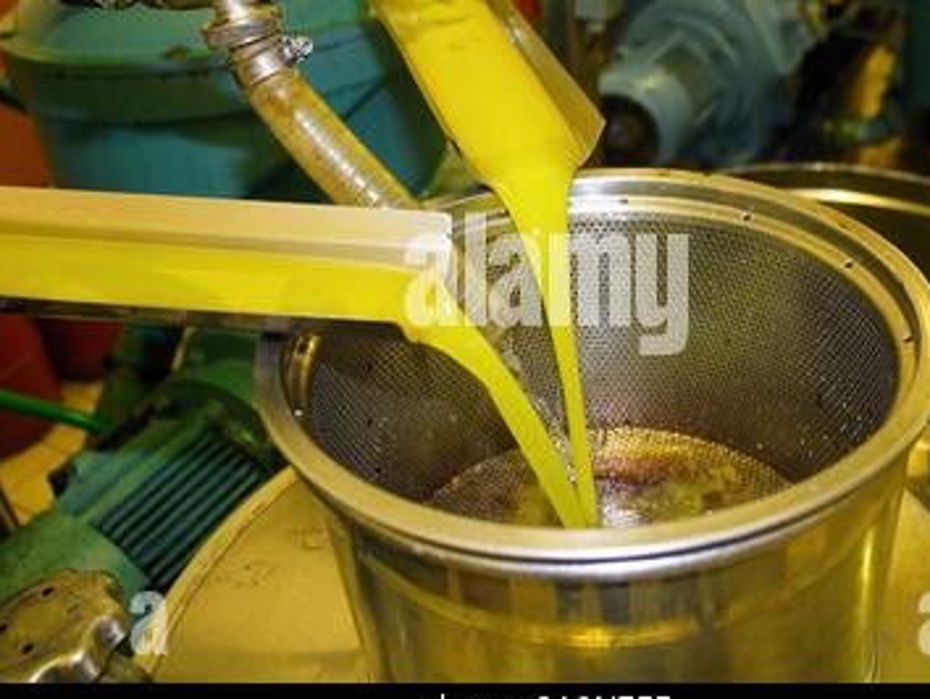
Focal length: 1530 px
> which of the metal filter mesh and the pot rim near x=660, y=534 does the camera see from farther away
The metal filter mesh
